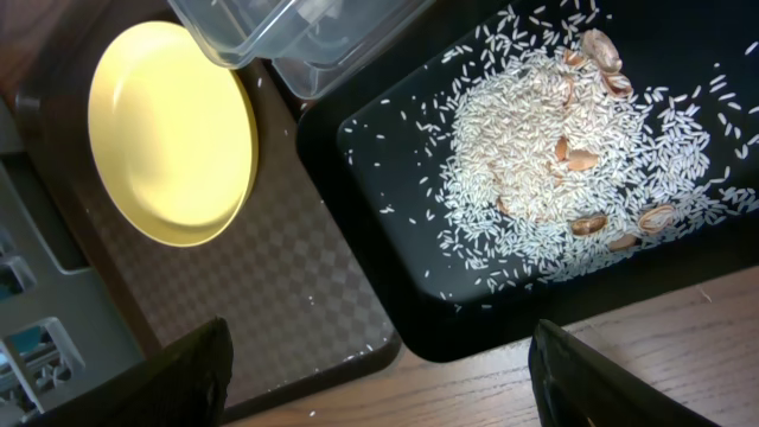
Does the yellow plate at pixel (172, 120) lie left or right of the jaws?
A) left
B) right
A) left

What is the depth gap between the gripper fingertips and the yellow plate, along the approach direction only?
A) 126 millimetres
B) 266 millimetres
B) 266 millimetres

How much up or down, in tool terms, separates the jaws' aim from the yellow plate? [mm]
Up: 5 millimetres

